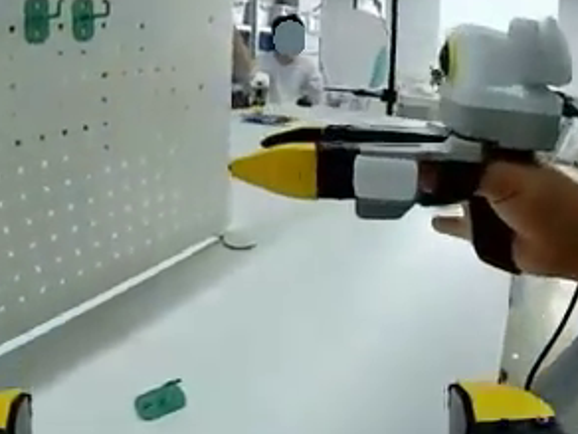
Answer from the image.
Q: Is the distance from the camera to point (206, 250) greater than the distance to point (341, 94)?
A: nope
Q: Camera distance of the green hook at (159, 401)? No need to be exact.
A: 0.31 m
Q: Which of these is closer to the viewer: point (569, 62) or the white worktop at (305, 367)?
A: point (569, 62)
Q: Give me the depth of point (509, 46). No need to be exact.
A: 0.18 m
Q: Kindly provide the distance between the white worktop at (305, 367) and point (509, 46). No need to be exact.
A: 0.32 m
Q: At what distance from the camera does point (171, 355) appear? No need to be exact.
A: 0.38 m
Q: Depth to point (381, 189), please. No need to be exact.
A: 0.21 m
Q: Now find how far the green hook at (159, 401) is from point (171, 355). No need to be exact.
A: 0.07 m
